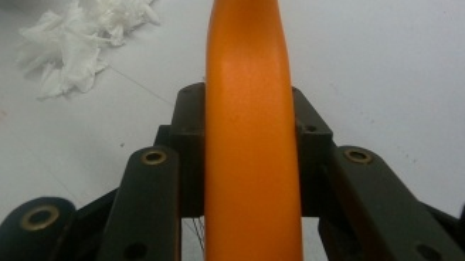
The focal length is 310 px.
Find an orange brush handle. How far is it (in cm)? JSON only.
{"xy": [253, 180], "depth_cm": 7.2}
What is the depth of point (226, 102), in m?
0.080
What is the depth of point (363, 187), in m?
0.061
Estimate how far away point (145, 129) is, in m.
0.229
